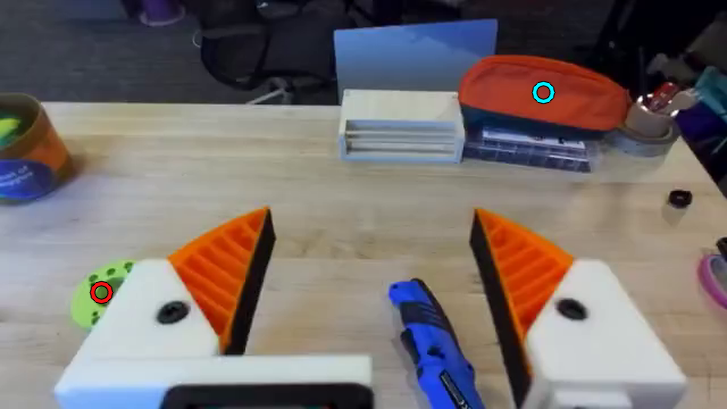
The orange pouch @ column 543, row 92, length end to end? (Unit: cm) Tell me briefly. 23.4 cm, roughly.
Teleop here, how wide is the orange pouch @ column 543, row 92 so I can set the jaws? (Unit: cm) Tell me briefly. 10.8 cm, roughly.
